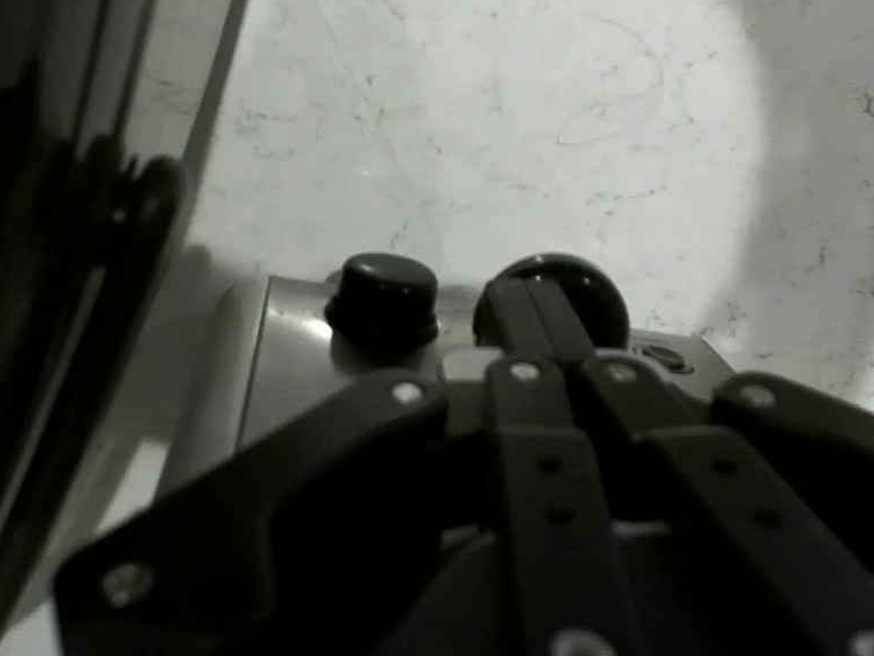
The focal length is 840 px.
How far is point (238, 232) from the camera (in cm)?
26.1
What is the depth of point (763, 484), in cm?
9.4
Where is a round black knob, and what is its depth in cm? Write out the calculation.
Position in the image: (379, 310)
Opposite edges: (328, 302), (435, 302)
Span in pixels = 435 − 328 = 107 px
Actual span ≈ 2.7 cm
Distance = focal length × actual span / span in pixels = 840 × 2.7 / 107 = 21.2 cm
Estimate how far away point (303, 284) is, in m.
0.227
